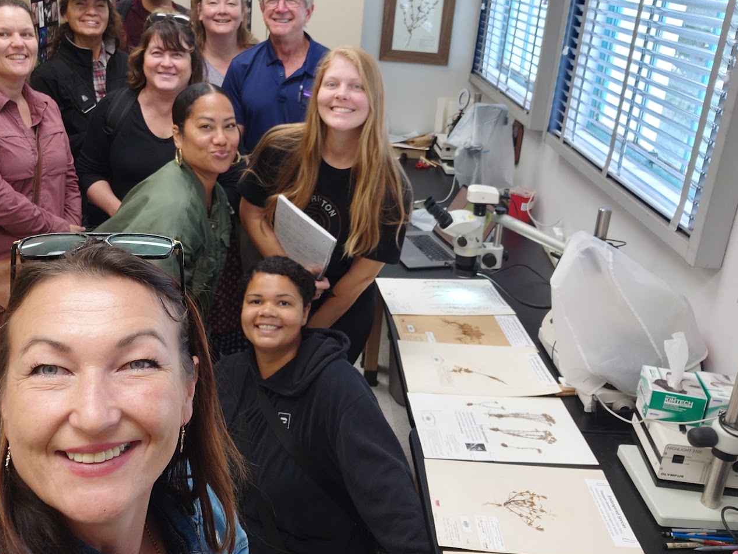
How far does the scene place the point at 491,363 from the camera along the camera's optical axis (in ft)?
7.35

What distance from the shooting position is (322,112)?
219 centimetres

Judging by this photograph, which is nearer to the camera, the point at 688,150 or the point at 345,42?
the point at 688,150

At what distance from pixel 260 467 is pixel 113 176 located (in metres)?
1.28

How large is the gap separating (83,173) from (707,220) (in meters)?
2.06

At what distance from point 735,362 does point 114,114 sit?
2080 millimetres

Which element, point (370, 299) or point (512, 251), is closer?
point (370, 299)

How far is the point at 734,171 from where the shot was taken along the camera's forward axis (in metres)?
1.97

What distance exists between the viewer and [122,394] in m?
0.81

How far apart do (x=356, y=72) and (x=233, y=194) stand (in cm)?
63

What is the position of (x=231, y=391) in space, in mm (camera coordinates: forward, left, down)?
(1935, 370, 307)

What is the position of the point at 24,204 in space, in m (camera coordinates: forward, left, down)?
(2.21, 1.09, -0.23)

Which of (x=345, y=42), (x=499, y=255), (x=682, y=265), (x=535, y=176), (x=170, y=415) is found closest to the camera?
(x=170, y=415)

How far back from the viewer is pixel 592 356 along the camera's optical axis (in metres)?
1.99

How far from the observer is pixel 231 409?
1.92 metres

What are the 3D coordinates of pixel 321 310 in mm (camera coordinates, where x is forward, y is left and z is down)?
(2394, 159, 110)

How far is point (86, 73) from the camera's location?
2.95 metres

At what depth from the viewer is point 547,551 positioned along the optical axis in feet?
5.04

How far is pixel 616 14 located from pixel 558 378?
4.89 feet

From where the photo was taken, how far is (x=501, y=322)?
8.28 ft

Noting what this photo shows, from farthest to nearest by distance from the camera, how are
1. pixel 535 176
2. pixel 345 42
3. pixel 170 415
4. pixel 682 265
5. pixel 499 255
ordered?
pixel 345 42
pixel 535 176
pixel 499 255
pixel 682 265
pixel 170 415

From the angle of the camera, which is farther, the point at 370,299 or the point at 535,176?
the point at 535,176

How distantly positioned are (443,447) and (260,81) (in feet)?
5.39
